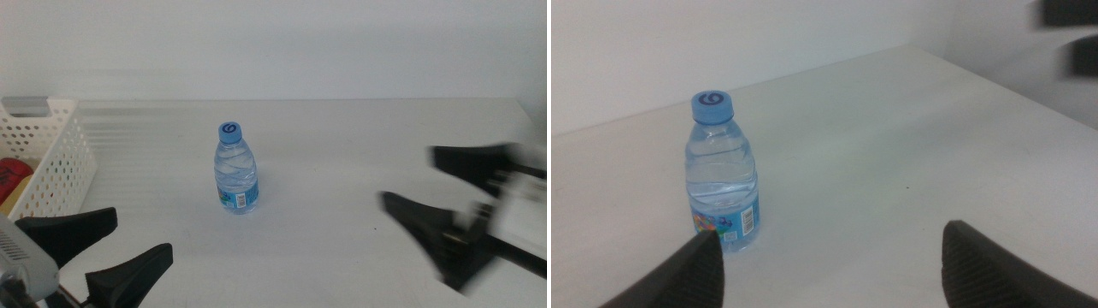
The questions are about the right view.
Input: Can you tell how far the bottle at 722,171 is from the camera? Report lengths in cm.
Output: 32.9 cm.
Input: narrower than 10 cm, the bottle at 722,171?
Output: Yes.
